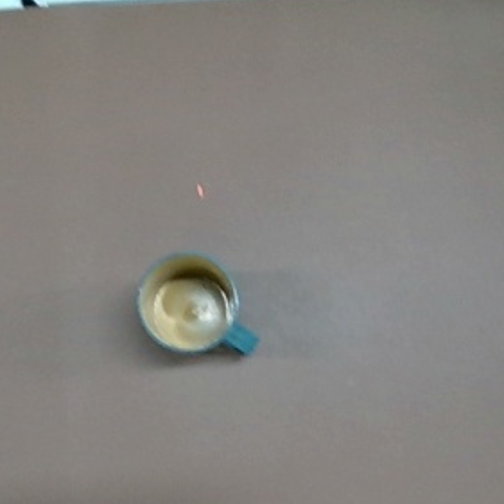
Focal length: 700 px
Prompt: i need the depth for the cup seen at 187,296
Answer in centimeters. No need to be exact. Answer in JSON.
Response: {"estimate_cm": 65}

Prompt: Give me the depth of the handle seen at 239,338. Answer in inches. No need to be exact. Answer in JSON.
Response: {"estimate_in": 25}

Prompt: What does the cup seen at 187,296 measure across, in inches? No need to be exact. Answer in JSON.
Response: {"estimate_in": 4}

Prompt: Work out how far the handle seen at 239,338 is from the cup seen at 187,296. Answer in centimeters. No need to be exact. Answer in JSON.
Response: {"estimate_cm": 6}

